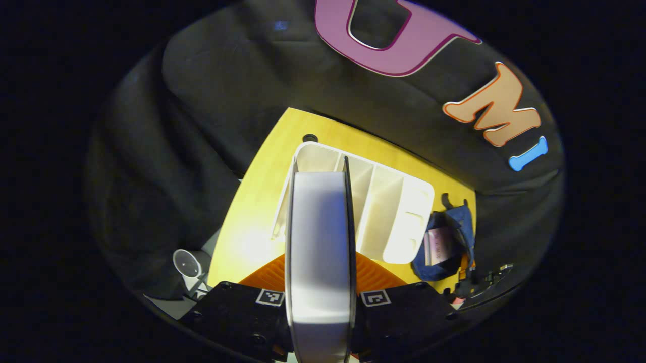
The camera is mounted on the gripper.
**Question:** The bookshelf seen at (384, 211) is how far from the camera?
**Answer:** 389 mm

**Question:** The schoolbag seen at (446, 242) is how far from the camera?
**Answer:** 440 mm

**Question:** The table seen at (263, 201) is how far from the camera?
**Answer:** 430 mm

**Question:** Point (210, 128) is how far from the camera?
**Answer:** 430 mm

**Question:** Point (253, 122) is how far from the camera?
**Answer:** 501 mm

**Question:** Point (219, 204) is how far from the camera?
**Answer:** 763 mm

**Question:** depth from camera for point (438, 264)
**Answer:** 431 mm

